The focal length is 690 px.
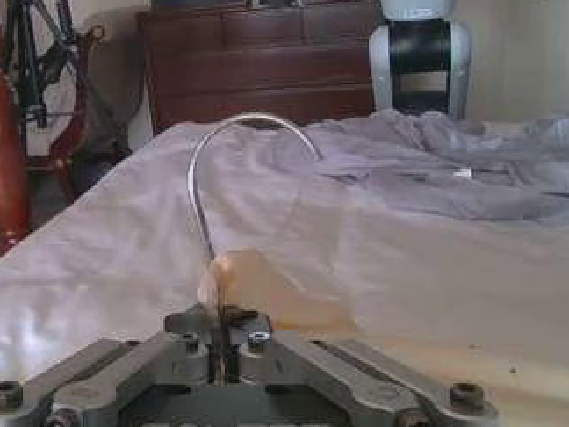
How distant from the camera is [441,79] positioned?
2356 millimetres

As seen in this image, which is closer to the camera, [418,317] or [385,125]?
[418,317]

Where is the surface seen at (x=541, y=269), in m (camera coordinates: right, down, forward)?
(0.294, 0.063, 0.858)

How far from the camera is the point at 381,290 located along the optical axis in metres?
0.81

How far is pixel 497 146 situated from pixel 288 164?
36.1cm

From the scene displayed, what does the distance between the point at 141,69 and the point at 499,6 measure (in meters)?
1.71

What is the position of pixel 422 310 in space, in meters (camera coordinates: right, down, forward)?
(0.142, 0.100, 0.762)

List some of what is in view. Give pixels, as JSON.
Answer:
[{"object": "wire hook", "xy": [194, 180]}]

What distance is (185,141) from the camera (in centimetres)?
157.7

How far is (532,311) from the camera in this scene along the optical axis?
2.469 feet

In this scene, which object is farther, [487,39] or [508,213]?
[487,39]

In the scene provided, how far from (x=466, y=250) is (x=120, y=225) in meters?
0.51

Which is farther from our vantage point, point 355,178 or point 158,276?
point 355,178

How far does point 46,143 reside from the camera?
307.6cm

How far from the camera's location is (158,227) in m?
1.06

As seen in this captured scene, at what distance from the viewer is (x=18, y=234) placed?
141.2cm

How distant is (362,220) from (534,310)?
1.096 ft

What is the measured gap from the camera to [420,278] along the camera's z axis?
842 millimetres
